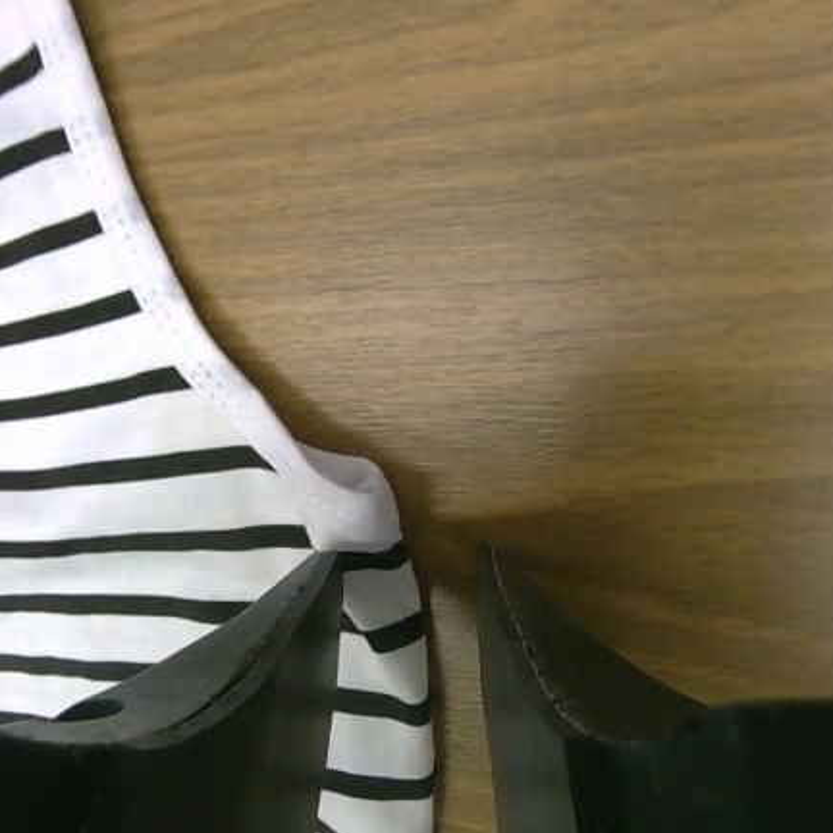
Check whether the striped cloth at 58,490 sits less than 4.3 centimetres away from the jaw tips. No
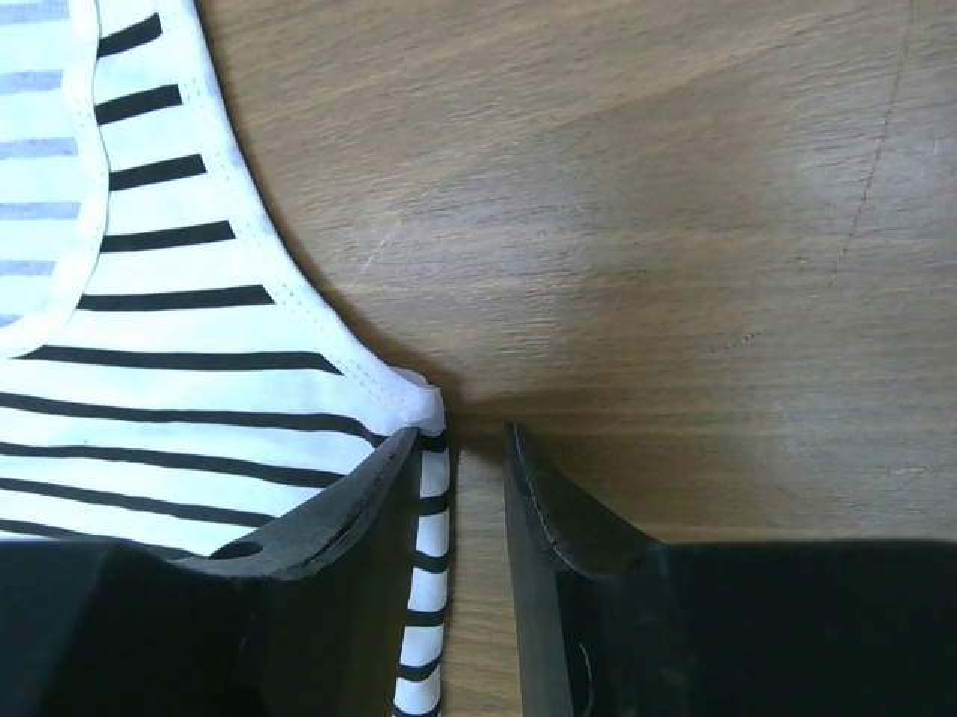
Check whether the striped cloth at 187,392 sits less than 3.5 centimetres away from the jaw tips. No
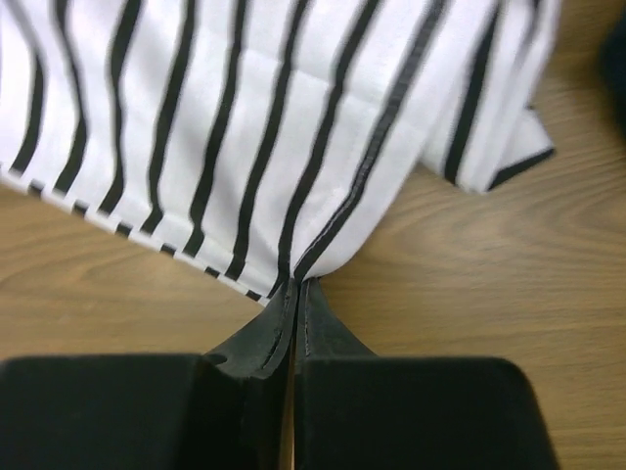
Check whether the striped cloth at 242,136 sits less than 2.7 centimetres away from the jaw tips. No
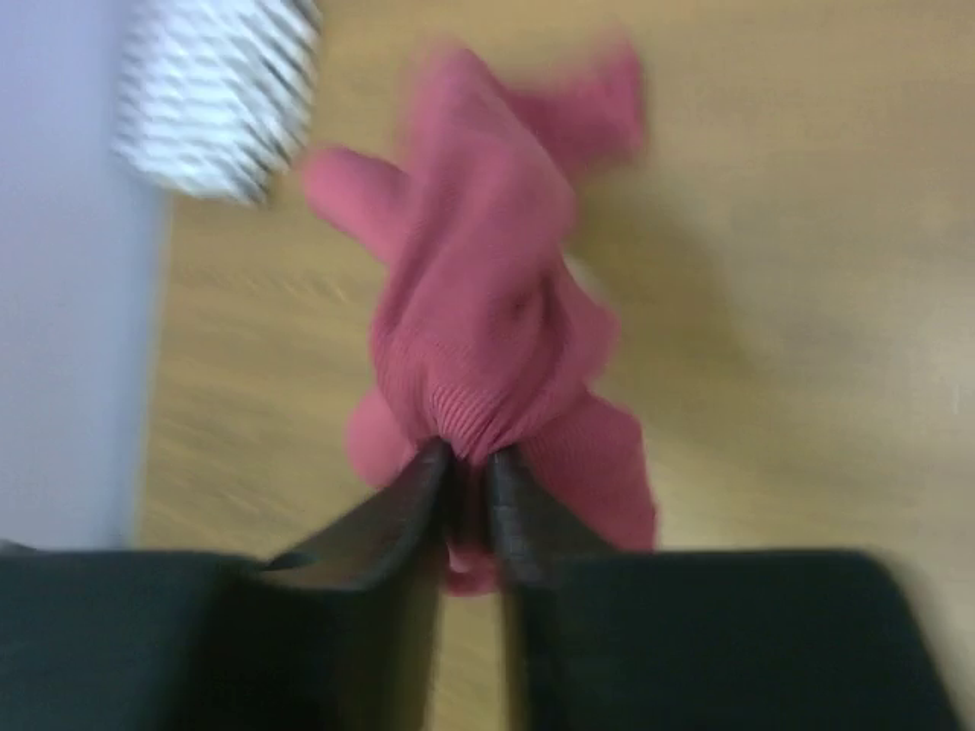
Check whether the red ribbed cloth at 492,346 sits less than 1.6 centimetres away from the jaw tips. No
